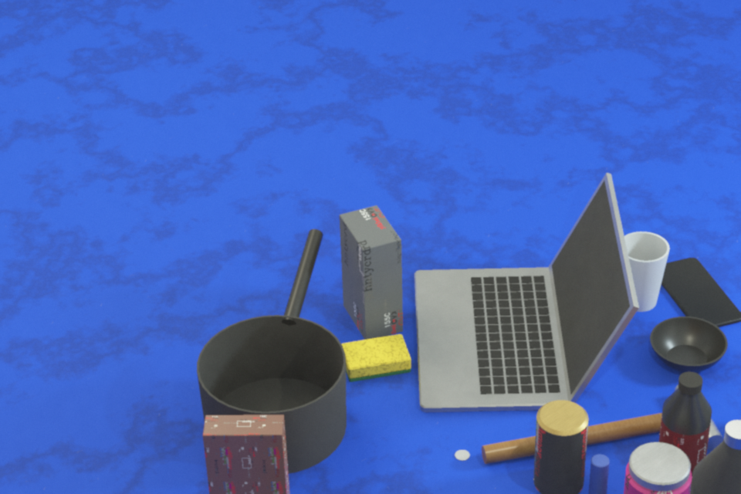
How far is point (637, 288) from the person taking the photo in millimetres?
2460

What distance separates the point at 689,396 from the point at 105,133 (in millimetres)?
1234

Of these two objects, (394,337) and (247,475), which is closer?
(247,475)

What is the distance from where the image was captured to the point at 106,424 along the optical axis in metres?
2.324

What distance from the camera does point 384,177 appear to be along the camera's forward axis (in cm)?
278.7

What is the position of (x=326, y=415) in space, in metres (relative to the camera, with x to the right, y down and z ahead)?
(-0.059, 0.222, 2.214)

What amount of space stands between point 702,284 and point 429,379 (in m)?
0.466

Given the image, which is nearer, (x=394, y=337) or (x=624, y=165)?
(x=394, y=337)

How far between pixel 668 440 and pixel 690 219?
60.4 cm

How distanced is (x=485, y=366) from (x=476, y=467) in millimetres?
191

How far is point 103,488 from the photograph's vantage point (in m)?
2.225

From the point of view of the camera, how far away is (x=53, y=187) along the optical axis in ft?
9.150

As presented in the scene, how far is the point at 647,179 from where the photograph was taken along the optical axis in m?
2.764

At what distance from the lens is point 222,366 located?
232.9 centimetres

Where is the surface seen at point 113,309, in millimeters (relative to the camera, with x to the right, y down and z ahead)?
(-388, 95, 2526)

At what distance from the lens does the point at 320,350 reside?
7.636ft

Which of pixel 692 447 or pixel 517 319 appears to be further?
pixel 517 319
